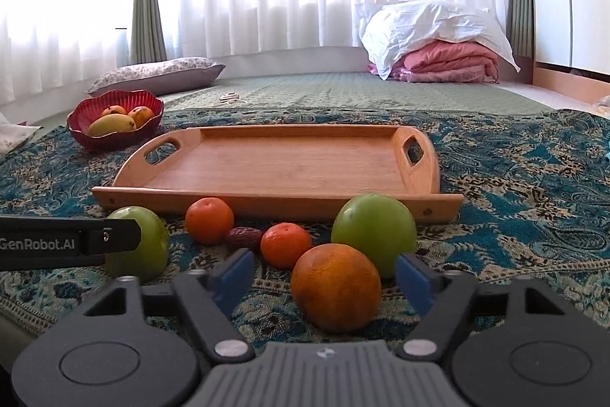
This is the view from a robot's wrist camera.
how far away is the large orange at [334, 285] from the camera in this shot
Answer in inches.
5.9 inches

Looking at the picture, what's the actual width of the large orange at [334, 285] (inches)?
1.9 inches

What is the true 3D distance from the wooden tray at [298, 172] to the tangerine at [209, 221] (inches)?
5.8 inches

